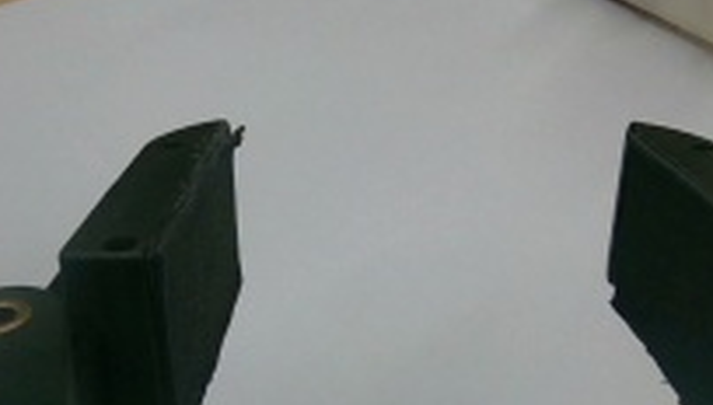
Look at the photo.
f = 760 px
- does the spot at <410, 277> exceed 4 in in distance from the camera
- yes
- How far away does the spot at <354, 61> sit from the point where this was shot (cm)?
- around 37.3 cm
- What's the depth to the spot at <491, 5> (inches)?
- around 16.6 in
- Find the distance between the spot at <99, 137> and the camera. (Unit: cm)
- around 32.1 cm
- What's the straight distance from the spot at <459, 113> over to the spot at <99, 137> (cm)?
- around 15.8 cm
